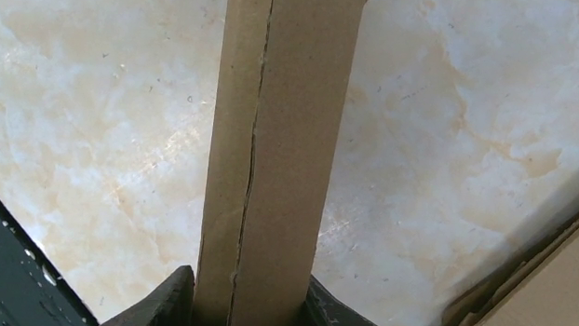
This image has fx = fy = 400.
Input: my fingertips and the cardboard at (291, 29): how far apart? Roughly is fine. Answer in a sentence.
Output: Right now, the cardboard at (291, 29) is 3 inches from the gripper tips.
